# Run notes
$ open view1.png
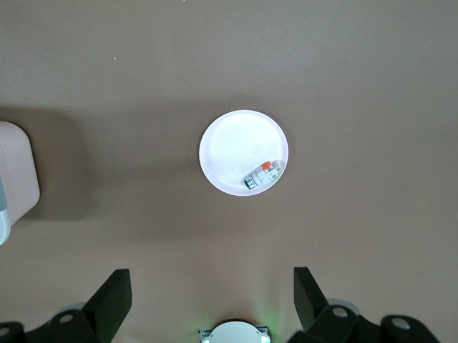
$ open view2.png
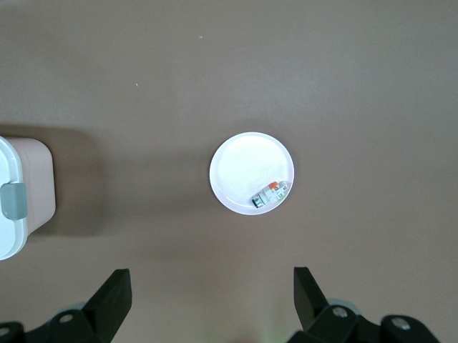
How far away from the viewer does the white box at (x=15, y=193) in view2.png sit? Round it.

The camera is 47 cm from the white box at (x=15, y=193) in view2.png.

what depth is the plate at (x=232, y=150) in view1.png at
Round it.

The depth is 58 cm.

